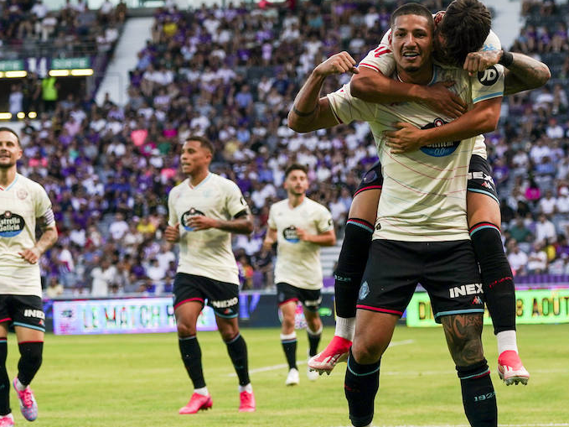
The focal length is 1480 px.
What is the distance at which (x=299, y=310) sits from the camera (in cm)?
3182

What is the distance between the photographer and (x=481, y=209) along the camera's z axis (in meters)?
7.70

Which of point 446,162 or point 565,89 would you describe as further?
point 565,89

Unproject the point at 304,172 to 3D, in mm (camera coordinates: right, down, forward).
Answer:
(236, -480, 17336)

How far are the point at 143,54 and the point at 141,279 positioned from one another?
1351cm

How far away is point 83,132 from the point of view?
4657 cm

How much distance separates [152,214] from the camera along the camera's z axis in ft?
133

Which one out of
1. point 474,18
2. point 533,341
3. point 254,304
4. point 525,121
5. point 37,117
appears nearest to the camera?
point 474,18

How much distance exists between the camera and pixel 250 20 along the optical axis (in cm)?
4967

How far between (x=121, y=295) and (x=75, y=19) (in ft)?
71.5

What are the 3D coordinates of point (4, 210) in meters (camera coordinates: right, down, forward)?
(-2.27, -0.03, 12.25)

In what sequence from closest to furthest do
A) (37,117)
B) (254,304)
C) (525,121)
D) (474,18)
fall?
(474,18) < (254,304) < (525,121) < (37,117)

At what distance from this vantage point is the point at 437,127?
748 cm

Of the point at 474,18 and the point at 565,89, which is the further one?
the point at 565,89

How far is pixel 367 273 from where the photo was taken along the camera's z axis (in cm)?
779

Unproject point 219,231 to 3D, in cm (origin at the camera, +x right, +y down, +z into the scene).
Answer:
(-60, 16, 1375)

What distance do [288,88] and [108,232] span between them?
25.1ft

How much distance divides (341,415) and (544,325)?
64.0 ft

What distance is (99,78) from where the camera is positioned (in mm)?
50265

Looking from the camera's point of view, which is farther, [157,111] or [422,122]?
[157,111]

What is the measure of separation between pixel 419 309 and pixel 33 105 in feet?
75.0

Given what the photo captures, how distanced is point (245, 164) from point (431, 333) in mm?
13202

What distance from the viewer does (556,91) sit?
41770mm
